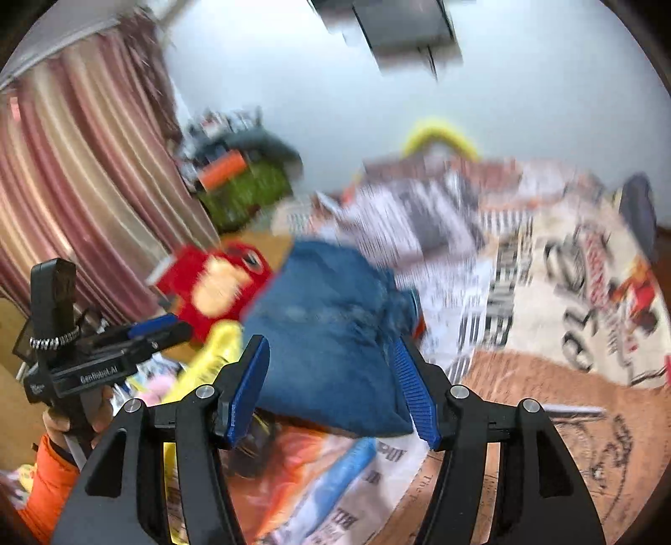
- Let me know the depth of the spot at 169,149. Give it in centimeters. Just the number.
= 149.1
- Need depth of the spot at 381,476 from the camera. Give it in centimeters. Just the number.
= 19.2
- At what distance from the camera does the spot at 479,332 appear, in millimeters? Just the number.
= 277
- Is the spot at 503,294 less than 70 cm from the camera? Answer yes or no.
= yes
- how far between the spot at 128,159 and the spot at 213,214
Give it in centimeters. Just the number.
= 74.5
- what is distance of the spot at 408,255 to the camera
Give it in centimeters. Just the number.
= 47.3
